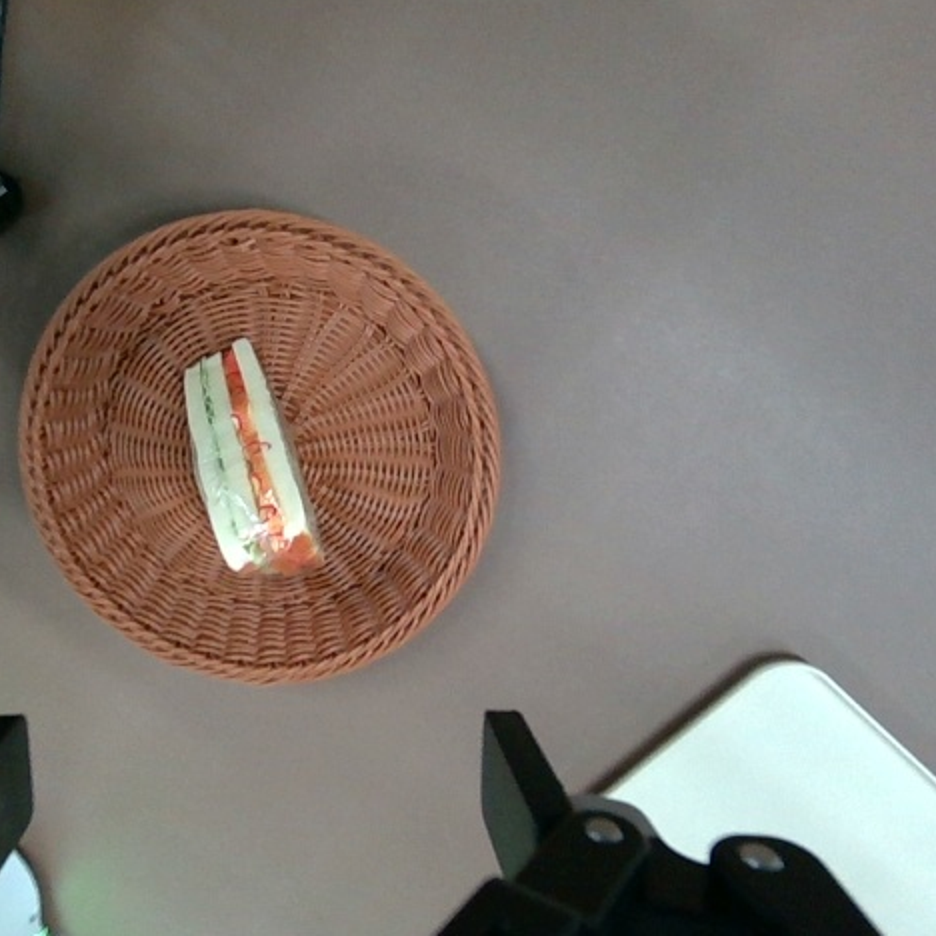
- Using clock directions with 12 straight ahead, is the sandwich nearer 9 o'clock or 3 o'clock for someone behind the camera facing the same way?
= 9 o'clock
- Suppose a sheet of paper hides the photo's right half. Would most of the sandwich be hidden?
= no
